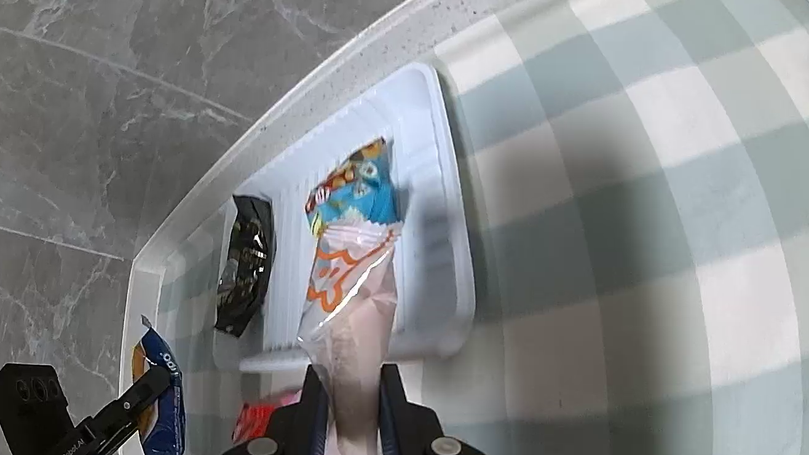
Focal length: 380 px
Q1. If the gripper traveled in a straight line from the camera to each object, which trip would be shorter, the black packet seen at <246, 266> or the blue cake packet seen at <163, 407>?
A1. the blue cake packet

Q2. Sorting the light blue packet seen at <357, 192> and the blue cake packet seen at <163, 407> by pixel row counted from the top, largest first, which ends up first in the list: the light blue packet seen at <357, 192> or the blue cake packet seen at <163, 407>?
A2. the blue cake packet

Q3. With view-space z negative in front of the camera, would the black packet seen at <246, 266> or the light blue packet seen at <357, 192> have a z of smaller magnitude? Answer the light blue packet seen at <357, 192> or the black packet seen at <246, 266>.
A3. the light blue packet

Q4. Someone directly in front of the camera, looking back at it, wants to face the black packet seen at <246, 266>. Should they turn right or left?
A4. right

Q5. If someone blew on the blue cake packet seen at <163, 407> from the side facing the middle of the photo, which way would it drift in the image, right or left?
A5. left

